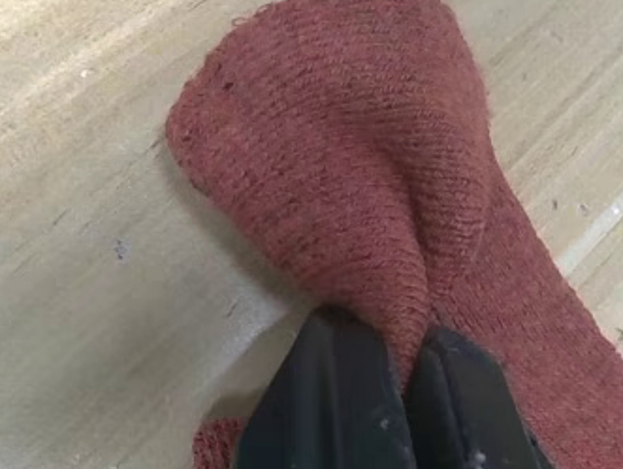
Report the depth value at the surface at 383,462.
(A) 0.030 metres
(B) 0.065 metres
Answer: (B)
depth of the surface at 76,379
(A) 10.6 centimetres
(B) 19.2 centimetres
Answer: (A)
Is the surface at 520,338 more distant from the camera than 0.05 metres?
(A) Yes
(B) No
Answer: (A)
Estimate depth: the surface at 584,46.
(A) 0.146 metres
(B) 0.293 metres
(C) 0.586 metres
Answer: (A)
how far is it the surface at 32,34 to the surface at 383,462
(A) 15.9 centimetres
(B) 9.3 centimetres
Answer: (B)
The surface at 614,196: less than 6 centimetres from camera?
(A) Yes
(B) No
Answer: (B)
